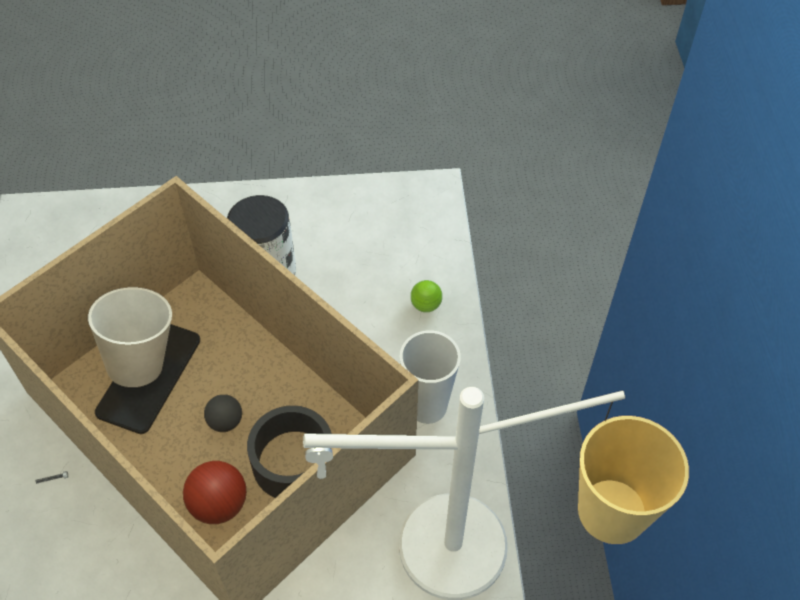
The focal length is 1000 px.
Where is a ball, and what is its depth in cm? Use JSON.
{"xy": [223, 413], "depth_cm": 110.8}
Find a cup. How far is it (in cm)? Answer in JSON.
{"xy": [628, 477], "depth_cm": 91.4}
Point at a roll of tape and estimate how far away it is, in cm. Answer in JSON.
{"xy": [272, 430], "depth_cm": 111.8}
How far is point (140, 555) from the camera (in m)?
1.060
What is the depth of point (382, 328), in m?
1.222
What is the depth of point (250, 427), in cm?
114.2
